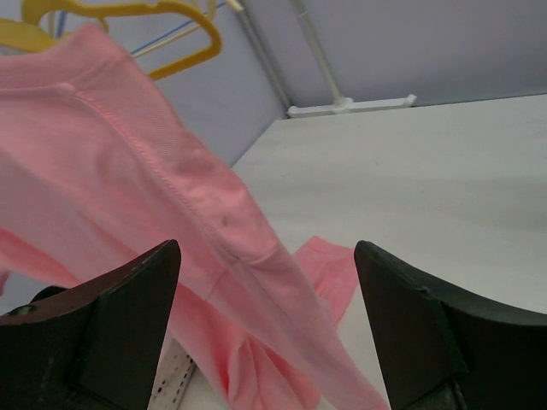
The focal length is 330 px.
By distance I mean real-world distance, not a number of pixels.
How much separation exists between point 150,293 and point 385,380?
8.5cm

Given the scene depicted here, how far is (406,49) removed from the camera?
690 mm

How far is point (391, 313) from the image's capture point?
4.26 inches

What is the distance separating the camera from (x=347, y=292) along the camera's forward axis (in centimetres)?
44.6

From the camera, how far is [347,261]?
0.482 m

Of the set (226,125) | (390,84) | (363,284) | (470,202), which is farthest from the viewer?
(226,125)

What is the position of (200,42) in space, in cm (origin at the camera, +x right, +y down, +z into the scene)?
(-17.7, -39.5, 78.7)

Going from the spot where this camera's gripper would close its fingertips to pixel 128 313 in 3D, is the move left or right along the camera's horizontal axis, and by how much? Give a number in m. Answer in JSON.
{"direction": "left", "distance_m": 0.040}

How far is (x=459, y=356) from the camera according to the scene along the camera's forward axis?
0.069 metres

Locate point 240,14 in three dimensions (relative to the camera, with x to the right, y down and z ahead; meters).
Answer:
(-0.087, -0.493, 0.842)

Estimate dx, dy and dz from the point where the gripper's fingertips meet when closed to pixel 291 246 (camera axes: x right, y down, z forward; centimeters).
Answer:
(3.1, 4.5, 41.4)

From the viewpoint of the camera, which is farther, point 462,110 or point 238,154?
point 238,154

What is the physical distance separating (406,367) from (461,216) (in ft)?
1.353

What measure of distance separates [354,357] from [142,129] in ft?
1.113

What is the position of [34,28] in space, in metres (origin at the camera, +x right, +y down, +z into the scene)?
(-0.302, -0.226, 0.415)

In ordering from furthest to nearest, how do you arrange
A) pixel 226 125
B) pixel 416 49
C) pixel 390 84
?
pixel 226 125, pixel 390 84, pixel 416 49

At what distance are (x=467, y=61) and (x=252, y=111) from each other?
1.705 ft

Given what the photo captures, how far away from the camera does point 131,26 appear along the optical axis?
0.675 m

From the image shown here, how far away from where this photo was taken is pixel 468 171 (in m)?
0.497

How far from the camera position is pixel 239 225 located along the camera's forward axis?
17.1 cm

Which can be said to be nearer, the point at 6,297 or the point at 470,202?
the point at 470,202

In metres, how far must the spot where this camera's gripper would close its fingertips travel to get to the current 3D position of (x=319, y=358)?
0.082

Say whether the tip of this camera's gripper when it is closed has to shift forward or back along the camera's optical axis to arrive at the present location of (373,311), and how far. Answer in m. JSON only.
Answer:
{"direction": "back", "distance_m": 0.023}

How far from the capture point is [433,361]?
0.080 metres

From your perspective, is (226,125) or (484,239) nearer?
(484,239)

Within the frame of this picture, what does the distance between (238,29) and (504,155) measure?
0.687 meters

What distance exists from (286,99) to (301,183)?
15.60 inches
